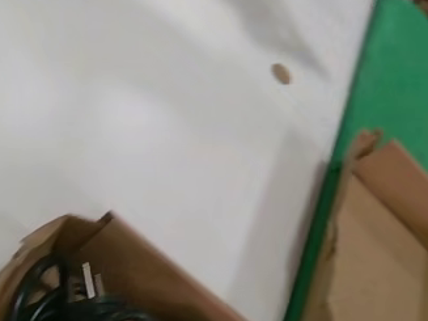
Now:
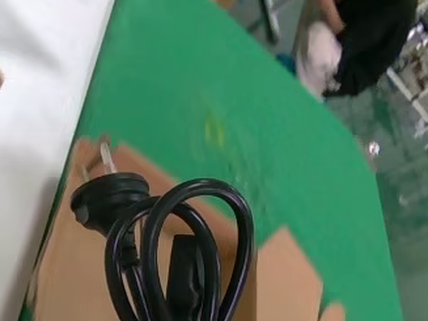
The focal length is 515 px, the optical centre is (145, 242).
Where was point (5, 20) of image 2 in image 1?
[292, 33]
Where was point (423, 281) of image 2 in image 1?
out of view
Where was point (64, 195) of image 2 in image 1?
[347, 172]
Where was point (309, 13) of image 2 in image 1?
out of view
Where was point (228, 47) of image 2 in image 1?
out of view
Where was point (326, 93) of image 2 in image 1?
out of view
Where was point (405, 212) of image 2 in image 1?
out of view
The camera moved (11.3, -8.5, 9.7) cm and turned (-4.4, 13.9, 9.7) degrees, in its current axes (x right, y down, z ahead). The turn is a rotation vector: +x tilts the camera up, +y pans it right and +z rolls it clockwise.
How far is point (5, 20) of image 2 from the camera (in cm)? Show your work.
Same point in image 1: (292, 33)
Lens distortion: small
Corrected for the turn = (292, 33) rotated by (4.4, -13.9, -9.7) degrees = (126, -19)
Shift in x = 126 - 5 = 121 px
Pixels from centre = 126 - 145 = -19 px
Depth = (focal length · move right - pixels from centre · move ahead) / shift = (515 · 11.3 - (-19) · 9.7) / 121 = (5819.5 - (-184.3)) / 121 = 6003.8 / 121 = 49.6 cm
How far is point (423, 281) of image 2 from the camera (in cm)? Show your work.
Same point in image 1: out of view, so can't triangulate
Estimated depth ≈ 318.6 cm
